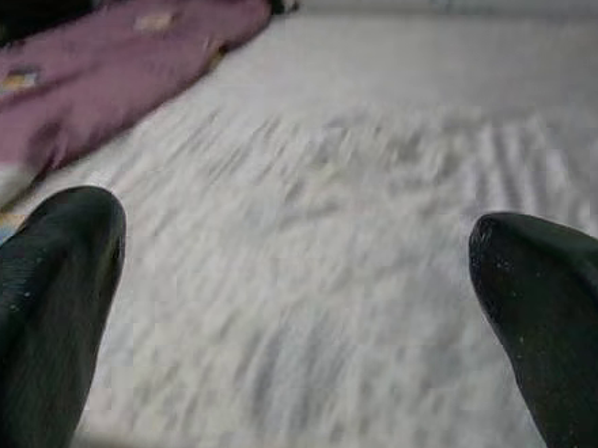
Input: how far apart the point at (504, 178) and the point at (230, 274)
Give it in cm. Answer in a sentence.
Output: The point at (504, 178) and the point at (230, 274) sit about 29.9 centimeters from each other.
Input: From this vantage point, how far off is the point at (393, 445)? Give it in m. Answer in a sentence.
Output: The point at (393, 445) appears at a camera distance of 0.290 meters.
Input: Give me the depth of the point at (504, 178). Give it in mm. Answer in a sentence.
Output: The z-distance from the camera to the point at (504, 178) is 552 millimeters.
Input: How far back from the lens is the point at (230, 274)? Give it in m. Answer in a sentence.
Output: The camera sees the point at (230, 274) at a depth of 0.417 meters.
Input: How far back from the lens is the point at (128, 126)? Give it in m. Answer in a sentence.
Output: The camera sees the point at (128, 126) at a depth of 0.700 meters.
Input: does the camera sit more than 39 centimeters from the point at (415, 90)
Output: yes
